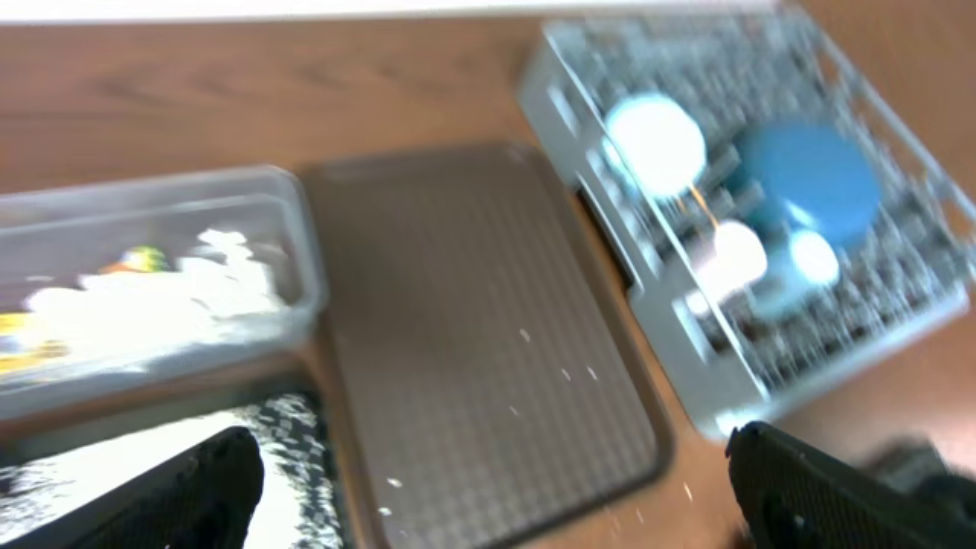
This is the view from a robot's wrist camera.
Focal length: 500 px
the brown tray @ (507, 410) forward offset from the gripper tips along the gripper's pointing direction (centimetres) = 28.9
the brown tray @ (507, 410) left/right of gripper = right
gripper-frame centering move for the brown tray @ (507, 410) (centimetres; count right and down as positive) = (1.4, 24.5)
